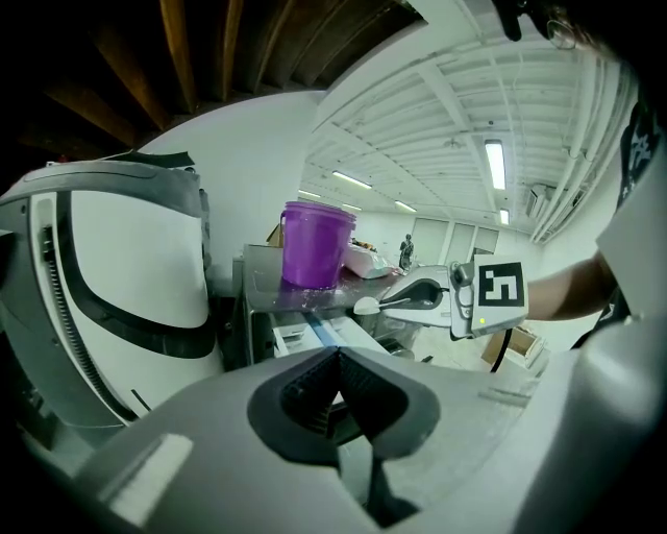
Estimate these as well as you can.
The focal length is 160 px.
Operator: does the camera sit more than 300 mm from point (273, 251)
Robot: yes
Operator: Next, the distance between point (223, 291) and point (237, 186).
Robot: 1076 mm
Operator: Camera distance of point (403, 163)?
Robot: 2648 mm
